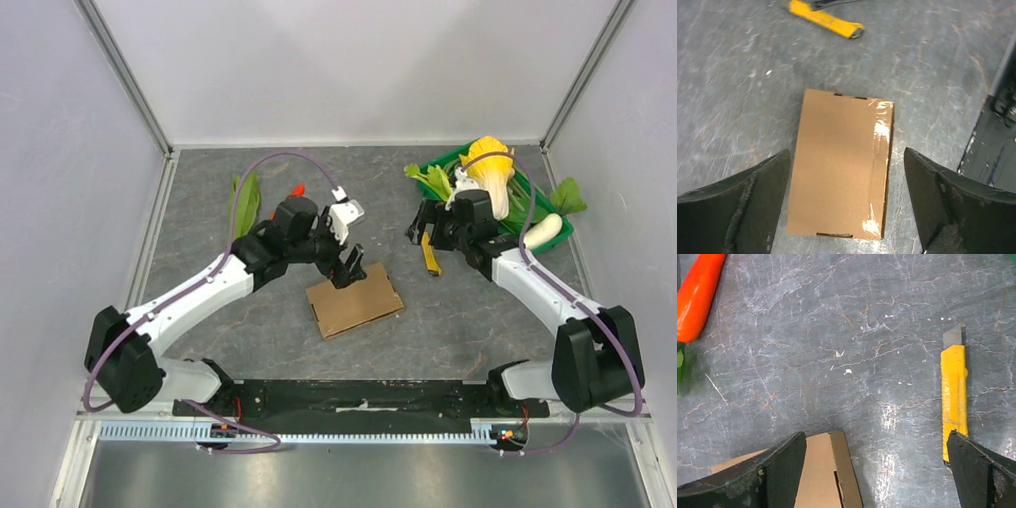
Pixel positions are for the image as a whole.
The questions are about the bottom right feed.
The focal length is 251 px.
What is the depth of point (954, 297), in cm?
24.5
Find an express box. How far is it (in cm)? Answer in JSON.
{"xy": [821, 503], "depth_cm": 26.9}
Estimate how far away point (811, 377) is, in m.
0.311
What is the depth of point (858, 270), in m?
0.284
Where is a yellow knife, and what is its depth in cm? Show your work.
Pixel: (955, 394)
Edge pixels: (941, 394), (967, 394)
Apparent span = 967 - 941 = 26 px
Actual span: about 2.3 cm
Depth = focal length * actual span / apparent span = 251 * 2.3 / 26 = 22.2 cm
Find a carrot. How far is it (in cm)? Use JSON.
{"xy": [699, 292], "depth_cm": 35.1}
